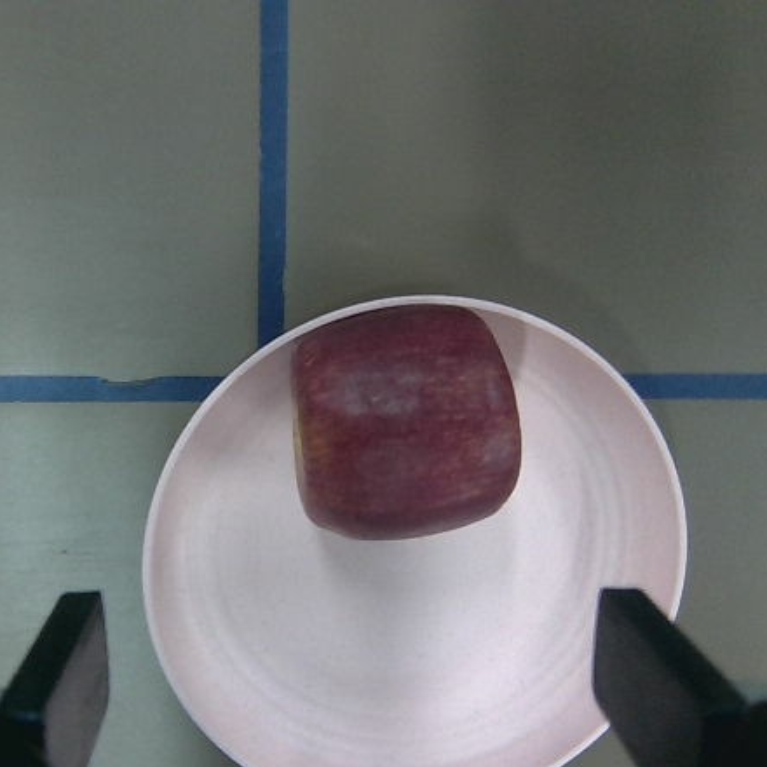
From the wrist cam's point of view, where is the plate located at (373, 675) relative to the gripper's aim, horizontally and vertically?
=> Right by 19 millimetres and down by 98 millimetres
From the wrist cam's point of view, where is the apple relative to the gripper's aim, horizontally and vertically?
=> Right by 20 millimetres and up by 16 millimetres
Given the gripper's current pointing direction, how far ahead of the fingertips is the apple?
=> About 74 millimetres
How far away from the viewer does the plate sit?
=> About 325 millimetres
